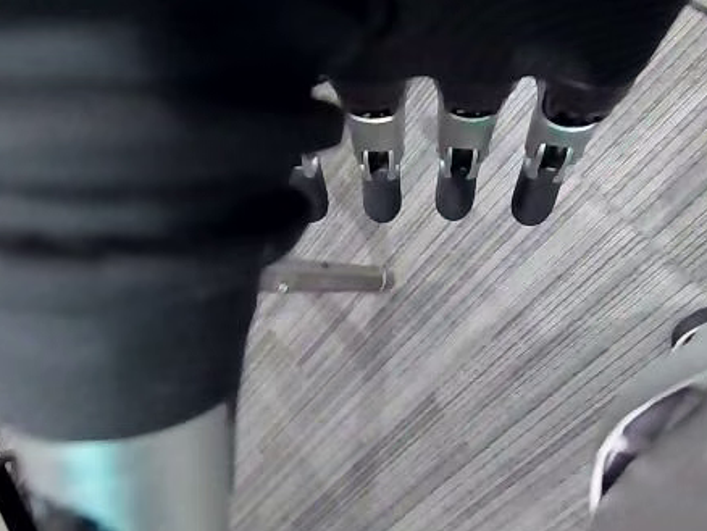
The nearer to the camera, of the point at <259, 250> and the point at <464, 291>, is the point at <259, 250>.
Between the point at <318, 297> and the point at <573, 79>, the one that lies farther from the camera is the point at <318, 297>.
Looking at the point at <619, 168> and the point at <254, 150>, what sits nearer the lens is the point at <254, 150>.
The direct distance between the point at <259, 250> and the point at <318, 297> works out to 65.5 cm.
Measured from the camera, the point at <383, 233> is 66.2 cm away.
